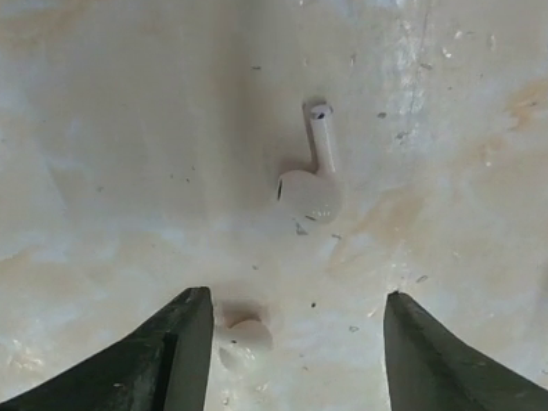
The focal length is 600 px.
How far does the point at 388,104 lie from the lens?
0.521ft

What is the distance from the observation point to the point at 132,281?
17.7cm

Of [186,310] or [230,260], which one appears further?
[230,260]

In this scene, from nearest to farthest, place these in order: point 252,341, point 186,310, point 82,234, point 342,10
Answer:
point 186,310 < point 342,10 < point 82,234 < point 252,341

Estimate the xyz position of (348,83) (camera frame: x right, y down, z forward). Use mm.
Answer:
(19, -31, 154)

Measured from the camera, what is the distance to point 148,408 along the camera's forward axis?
8.6cm

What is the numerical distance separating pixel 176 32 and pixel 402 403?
0.096m

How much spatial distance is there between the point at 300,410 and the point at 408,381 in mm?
122

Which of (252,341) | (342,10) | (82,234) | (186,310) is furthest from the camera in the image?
(252,341)

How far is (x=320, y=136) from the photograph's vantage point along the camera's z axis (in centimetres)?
16.1

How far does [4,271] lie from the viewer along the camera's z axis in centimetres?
16.9

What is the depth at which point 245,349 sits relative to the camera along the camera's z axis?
197 millimetres

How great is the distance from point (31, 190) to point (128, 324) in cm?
5.3

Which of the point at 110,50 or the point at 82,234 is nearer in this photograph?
the point at 110,50

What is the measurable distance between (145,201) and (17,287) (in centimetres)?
4.7

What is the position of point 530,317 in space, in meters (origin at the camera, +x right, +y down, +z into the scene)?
(0.092, 0.040, 0.210)

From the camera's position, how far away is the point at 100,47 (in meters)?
0.141

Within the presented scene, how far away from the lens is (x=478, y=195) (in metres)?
0.178

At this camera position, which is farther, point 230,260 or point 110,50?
point 230,260

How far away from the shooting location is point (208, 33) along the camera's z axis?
143 millimetres

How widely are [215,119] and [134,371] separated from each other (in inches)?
3.10

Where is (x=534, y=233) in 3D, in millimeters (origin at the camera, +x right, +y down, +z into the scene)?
(84, 9, 189)

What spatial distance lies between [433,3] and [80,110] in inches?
3.53
